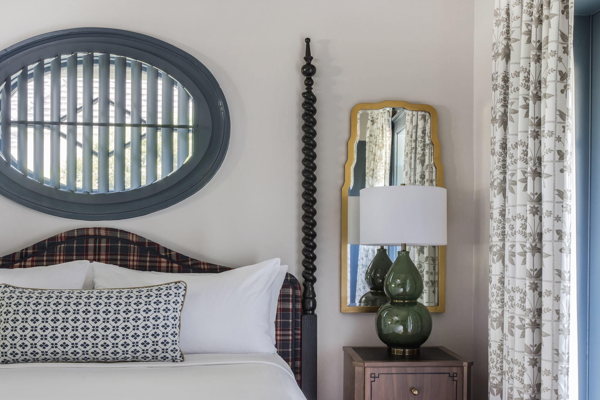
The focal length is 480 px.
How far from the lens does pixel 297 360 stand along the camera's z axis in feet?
7.90

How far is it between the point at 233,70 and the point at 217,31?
0.76 feet

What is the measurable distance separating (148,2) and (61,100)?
69cm

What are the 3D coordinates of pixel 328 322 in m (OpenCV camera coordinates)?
(0.15, 0.64, 2.55)

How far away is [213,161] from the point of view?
8.19ft

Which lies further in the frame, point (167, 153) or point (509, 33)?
point (167, 153)

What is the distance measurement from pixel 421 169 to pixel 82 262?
5.81 ft

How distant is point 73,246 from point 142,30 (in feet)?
3.85

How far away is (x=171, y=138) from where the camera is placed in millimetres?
2523

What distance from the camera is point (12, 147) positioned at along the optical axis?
8.04 ft

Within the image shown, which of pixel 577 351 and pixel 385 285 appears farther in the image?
pixel 385 285

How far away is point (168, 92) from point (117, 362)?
1385 mm

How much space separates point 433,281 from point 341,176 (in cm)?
74

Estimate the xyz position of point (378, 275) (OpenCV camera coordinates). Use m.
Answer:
(0.41, 0.39, 2.53)

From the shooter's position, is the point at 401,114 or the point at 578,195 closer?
the point at 578,195

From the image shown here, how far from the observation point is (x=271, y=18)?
2.60 metres

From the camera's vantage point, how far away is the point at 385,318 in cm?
227

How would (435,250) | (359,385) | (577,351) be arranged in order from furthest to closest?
(435,250), (359,385), (577,351)

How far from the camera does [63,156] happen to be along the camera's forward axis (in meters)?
2.48

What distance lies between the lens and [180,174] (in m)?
2.49

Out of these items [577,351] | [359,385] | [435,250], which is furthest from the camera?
[435,250]

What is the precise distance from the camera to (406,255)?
2.32m

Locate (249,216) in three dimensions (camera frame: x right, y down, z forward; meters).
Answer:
(-0.27, 0.09, 2.54)
